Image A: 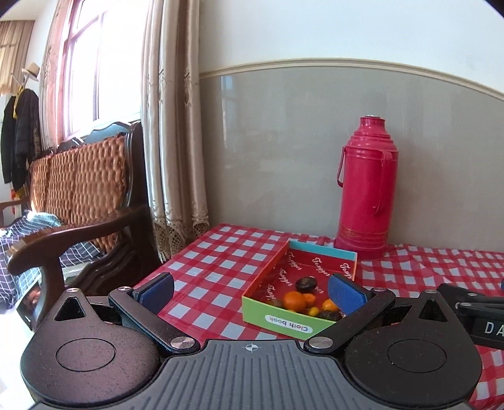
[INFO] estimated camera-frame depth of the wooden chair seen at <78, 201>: 94.3 centimeters
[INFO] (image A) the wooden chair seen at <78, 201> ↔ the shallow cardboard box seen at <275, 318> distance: 110.8 centimeters
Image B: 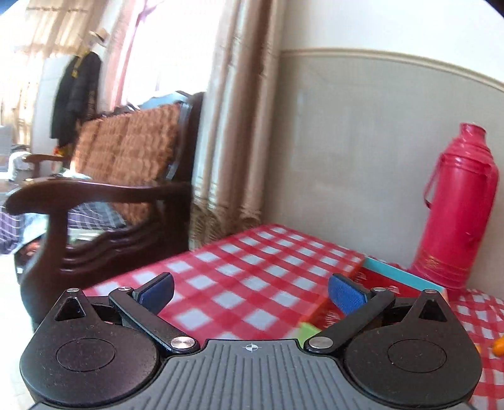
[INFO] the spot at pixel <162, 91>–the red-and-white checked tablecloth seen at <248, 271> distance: 123.0 centimeters
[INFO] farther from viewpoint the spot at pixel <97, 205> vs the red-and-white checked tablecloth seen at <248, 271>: The spot at pixel <97, 205>
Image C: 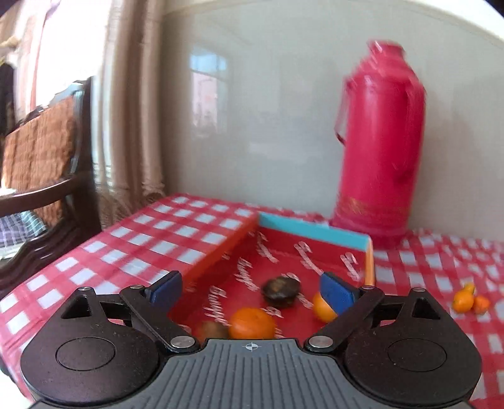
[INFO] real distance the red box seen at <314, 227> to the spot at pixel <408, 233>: 25.6 centimeters
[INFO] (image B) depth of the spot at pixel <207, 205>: 66.7 centimeters
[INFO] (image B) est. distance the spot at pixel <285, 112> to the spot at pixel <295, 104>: 4.2 centimeters
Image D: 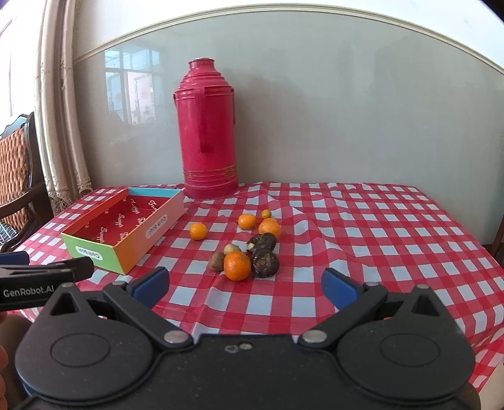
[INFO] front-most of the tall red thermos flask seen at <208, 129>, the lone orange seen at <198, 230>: The lone orange
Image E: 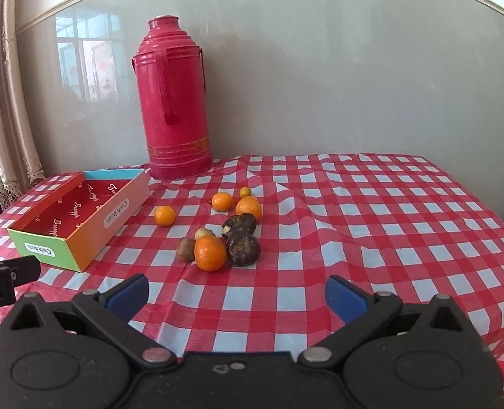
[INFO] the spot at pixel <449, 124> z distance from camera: 63.1 centimeters
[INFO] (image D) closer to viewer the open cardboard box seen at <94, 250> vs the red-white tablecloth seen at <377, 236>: The open cardboard box
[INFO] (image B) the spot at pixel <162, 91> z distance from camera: 115.6 centimeters
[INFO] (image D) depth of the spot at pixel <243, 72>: 59.7 centimeters
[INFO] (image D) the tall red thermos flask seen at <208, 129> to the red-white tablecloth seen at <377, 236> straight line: 44.6 centimeters
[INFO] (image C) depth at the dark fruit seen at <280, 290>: 24.2 centimeters
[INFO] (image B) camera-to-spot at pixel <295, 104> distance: 64.1 centimeters
